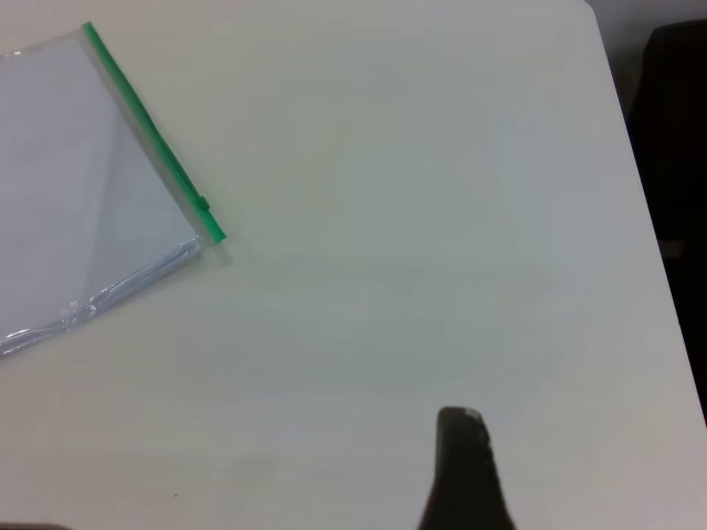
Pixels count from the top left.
Work out how far the spot at pixel [669, 395] is from the camera's viewpoint.
A) 103.8 cm B) 49.1 cm
B)
Camera-to-spot at pixel [366, 204] range?
A) 14.1 cm B) 57.0 cm C) 28.3 cm D) 7.0 cm
B)
What's the depth of the spot at pixel [592, 359] in this frame?
A) 25.6 cm B) 50.4 cm
B)
What distance is the spot at pixel [545, 419] from the camera at?
A) 47.8 cm B) 31.1 cm
A)
Estimate how far from the lens the spot at pixel [213, 267] is.
A) 84.7 cm B) 33.3 cm C) 135.1 cm D) 53.1 cm
D)
So how far is the spot at pixel [213, 267] from the spot at pixel [669, 395]?
A) 35.4 cm B) 117.0 cm C) 212.7 cm D) 64.3 cm
A)
